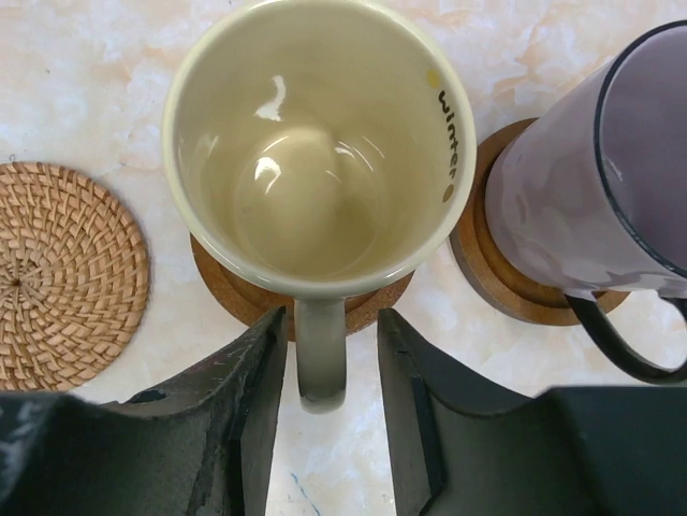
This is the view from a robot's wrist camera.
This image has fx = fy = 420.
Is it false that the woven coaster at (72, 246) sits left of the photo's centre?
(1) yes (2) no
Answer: (2) no
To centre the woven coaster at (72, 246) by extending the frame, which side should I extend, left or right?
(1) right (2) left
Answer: (2) left
